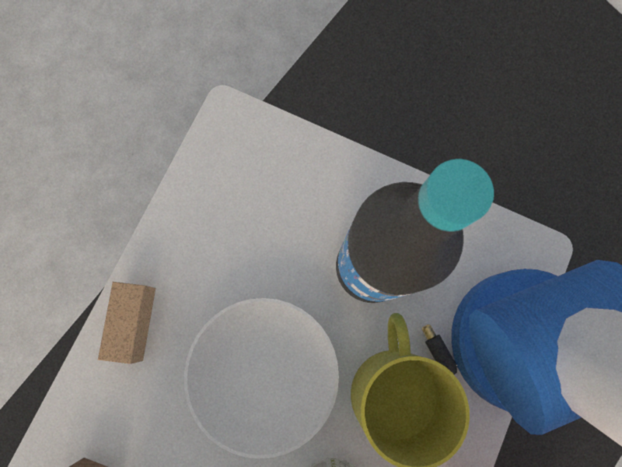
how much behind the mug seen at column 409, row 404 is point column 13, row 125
About 755 millimetres
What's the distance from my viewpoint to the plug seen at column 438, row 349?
About 486 millimetres
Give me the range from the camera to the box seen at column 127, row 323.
About 466 millimetres
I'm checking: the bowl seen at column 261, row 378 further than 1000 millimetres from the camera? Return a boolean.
False
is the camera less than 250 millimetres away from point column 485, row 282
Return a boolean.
False
